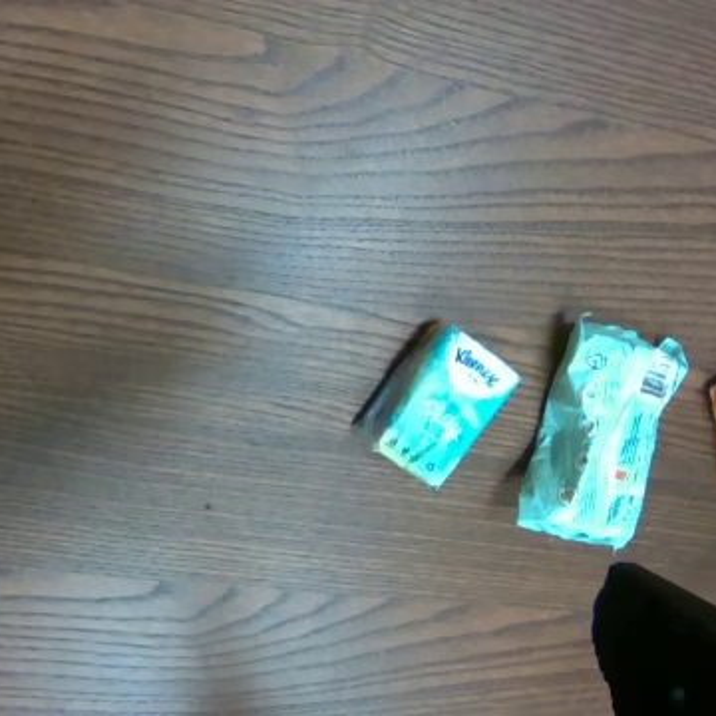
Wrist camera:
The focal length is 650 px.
State which way the teal packet at (619, 376) must move sideways for it to be horizontally centred in the photo.
[1] left
[2] right

1

The gripper's maximum opening is 50 mm. Is the teal packet at (619, 376) too wide to go between the fingers?
[1] No
[2] Yes

2

